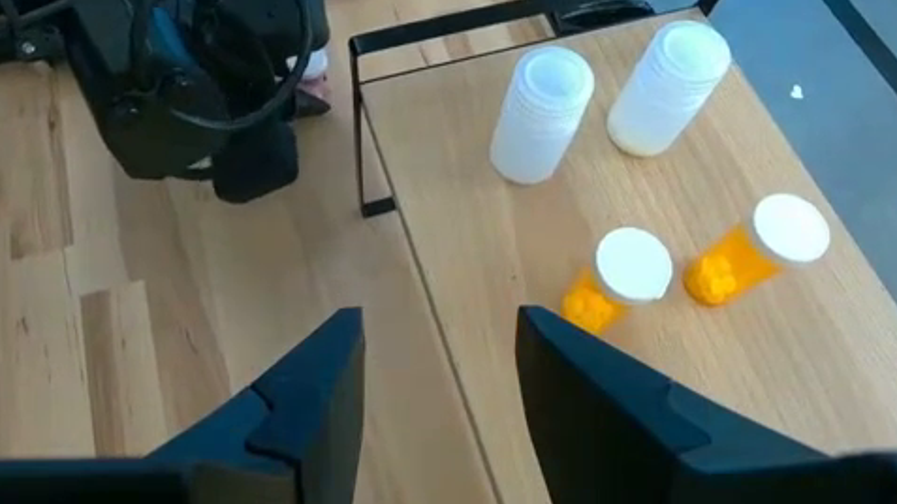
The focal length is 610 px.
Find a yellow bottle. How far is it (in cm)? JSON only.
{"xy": [779, 241], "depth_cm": 21.2}
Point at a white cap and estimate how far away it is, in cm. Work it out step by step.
Position in the image: (632, 256)
Endpoints: (595, 266), (672, 266)
Apparent span = 672 - 595 = 77 px
Actual span ~ 2.7 cm
Depth = focal length * actual span / apparent span = 610 * 2.7 / 77 = 21.4 cm
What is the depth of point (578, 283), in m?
0.255
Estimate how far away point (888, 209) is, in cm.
142.5
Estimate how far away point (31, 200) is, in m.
0.442
